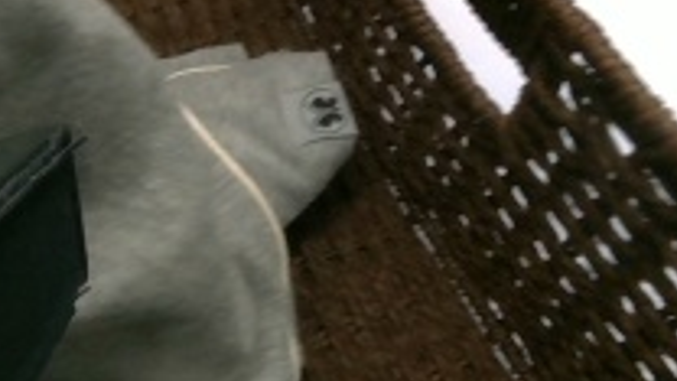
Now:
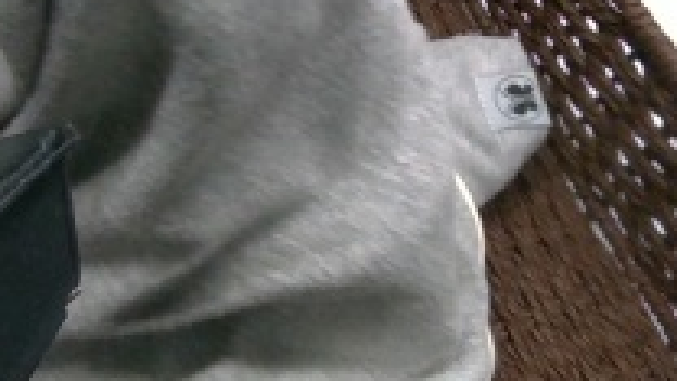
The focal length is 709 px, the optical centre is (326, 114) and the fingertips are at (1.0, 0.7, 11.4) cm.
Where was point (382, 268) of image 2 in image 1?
[132, 295]
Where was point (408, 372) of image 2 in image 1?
out of view
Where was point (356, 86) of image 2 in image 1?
[76, 120]
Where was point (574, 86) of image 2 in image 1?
[384, 95]
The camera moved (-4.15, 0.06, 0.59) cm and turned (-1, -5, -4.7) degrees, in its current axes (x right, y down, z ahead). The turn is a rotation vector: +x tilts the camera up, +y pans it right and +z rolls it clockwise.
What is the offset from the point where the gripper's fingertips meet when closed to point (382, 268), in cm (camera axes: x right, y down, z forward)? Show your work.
Match in image 1: (132, 295)
Lens distortion: small
With the camera's turn undone = (132, 295) rotated by (1, 5, 4.7) degrees = (184, 265)
Shift in x = 184 - 382 = -198 px
Pixels from centre = 184 - 326 = -142 px
Depth = (focal length × move right - pixels from centre × move ahead) / shift = (709 × (-4.15) - (-142) × 0.59) / (-198) = (-2942.35 - (-83.78)) / (-198) = -2858.57 / (-198) = 14.4 cm
Right of the camera = (x - centre x) × depth / focal length = (382 - 326) × 14.4 / 709 = 1.1 cm
Down from the camera = (y - centre y) × depth / focal length = (268 - 114) × 14.4 / 709 = 3.1 cm
From the fingertips = (right, down, depth) - fingertips = (1.1, 3.1, 14.4) - (1.0, 0.7, 11.4) = (0.1, 2.4, 3.0) cm
Is that point where the fingertips would close? no
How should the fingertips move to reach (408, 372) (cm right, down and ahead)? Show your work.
Match in image 1: out of view, so can't triangulate
Depth ≈ 17.2 cm
Right of the camera = (x - centre x) × depth / focal length = (408 - 326) × 17.2 / 709 = 2.0 cm
Down from the camera = (y - centre y) × depth / focal length = (372 - 114) × 17.2 / 709 = 6.3 cm
From the fingertips = (right, down, depth) - fingertips = (2.0, 6.3, 17.2) - (1.0, 0.7, 11.4) = (1.0, 5.6, 5.8) cm
Is that point where the fingertips would close? no
